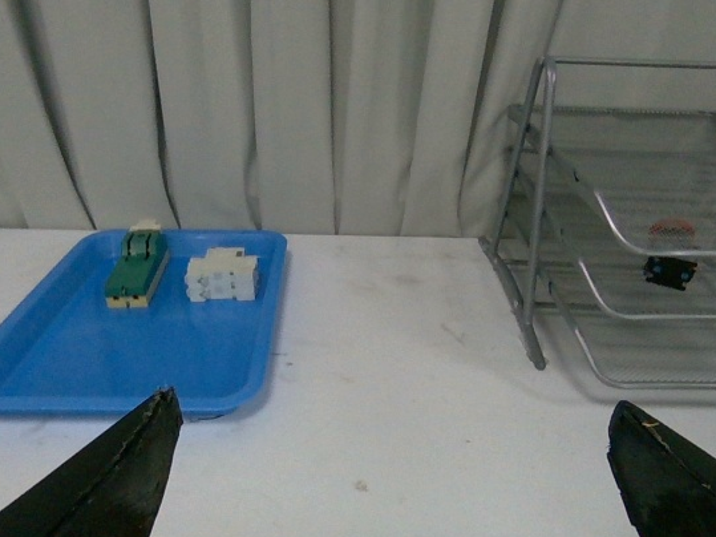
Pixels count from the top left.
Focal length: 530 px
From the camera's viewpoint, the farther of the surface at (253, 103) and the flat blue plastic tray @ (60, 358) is the surface at (253, 103).
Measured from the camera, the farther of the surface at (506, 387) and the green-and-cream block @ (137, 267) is the green-and-cream block @ (137, 267).
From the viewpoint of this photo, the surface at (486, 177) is 0.707 metres away.
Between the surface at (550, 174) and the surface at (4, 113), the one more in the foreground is the surface at (550, 174).
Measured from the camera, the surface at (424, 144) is 0.671 metres away.
